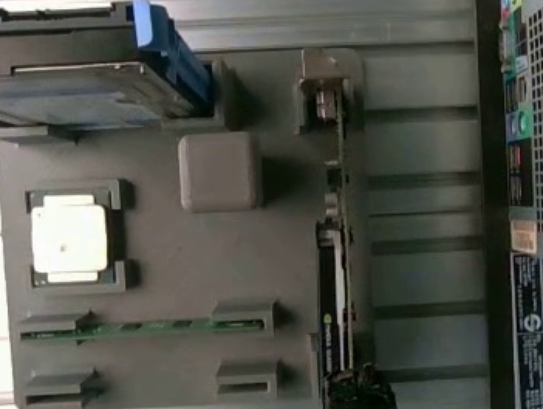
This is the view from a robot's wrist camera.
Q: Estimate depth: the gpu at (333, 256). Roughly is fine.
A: Roughly 0.29 meters
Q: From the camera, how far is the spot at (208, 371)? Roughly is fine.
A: Roughly 0.38 meters
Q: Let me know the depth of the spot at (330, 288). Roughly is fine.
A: Roughly 0.29 meters
